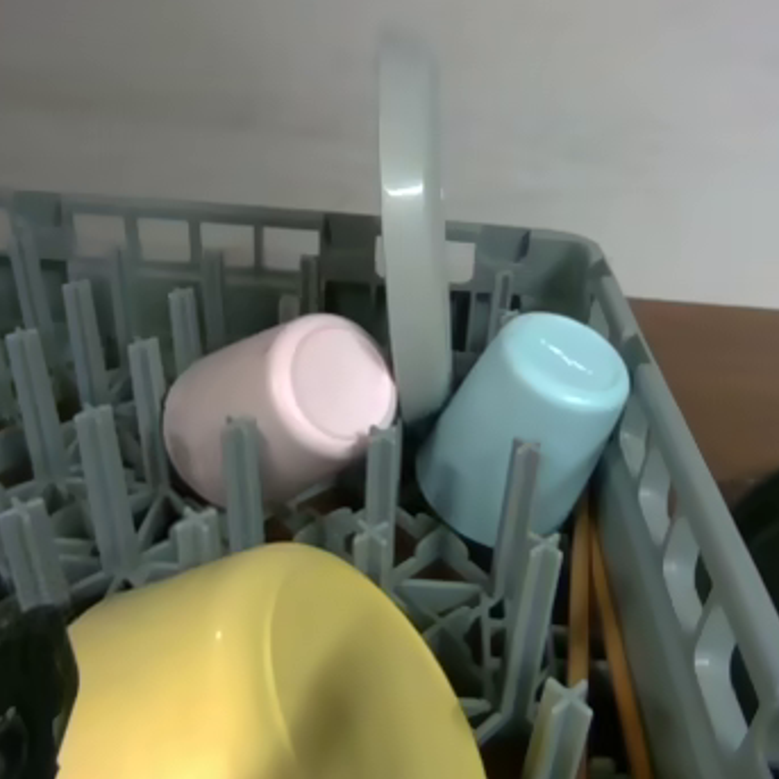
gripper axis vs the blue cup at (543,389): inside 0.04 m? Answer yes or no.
no

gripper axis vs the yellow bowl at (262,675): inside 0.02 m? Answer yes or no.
no

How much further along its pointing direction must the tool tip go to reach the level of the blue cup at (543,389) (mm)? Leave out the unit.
184

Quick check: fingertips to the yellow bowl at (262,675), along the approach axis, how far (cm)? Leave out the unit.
3.1

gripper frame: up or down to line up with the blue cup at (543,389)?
down

